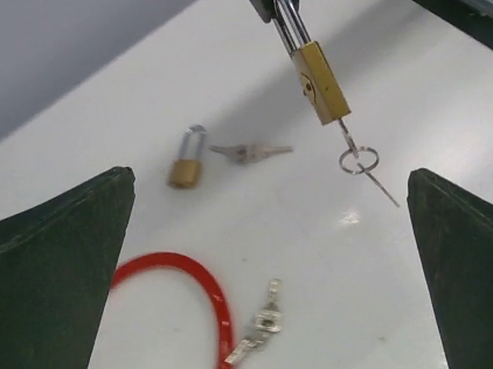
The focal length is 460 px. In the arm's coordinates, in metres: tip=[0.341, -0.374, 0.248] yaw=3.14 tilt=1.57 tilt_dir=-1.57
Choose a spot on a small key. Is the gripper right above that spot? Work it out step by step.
Small key: at (242, 153)
Going straight down, the gripper lands at: (396, 342)
Gap right in the image ~ -0.113 m
Gap up in the image ~ 0.174 m
Image right, in the arm's axes = (cos(yaw), sin(yaw)) = (cos(3.14), sin(3.14)) = (-1.000, 0.002)
Image up, in the arm's axes = (-sin(yaw), cos(yaw)) = (-0.002, -1.000)
Move = gap right * image right + gap up * image up = -0.113 * (-1.000, 0.002) + 0.174 * (-0.002, -1.000) = (0.113, -0.174) m
New position = tip + move = (0.341, -0.374) + (0.113, -0.174) = (0.454, -0.548) m
Distance to move = sqrt(0.113**2 + (-0.174)**2) = 0.207 m
Lined up (within 0.02 m)? 0.207 >= 0.02, so no
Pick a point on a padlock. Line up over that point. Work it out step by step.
Padlock: at (185, 174)
Going straight down, the gripper lands at: (396, 342)
Gap right in the image ~ -0.169 m
Gap up in the image ~ 0.159 m
Image right, in the arm's axes = (cos(yaw), sin(yaw)) = (cos(3.14), sin(3.14)) = (-1.000, 0.002)
Image up, in the arm's axes = (-sin(yaw), cos(yaw)) = (-0.002, -1.000)
Move = gap right * image right + gap up * image up = -0.169 * (-1.000, 0.002) + 0.159 * (-0.002, -1.000) = (0.169, -0.159) m
New position = tip + move = (0.341, -0.374) + (0.169, -0.159) = (0.510, -0.533) m
Distance to move = sqrt(0.169**2 + (-0.159)**2) = 0.232 m
Lined up before the move (within 0.02 m)? 0.232 >= 0.02, so no
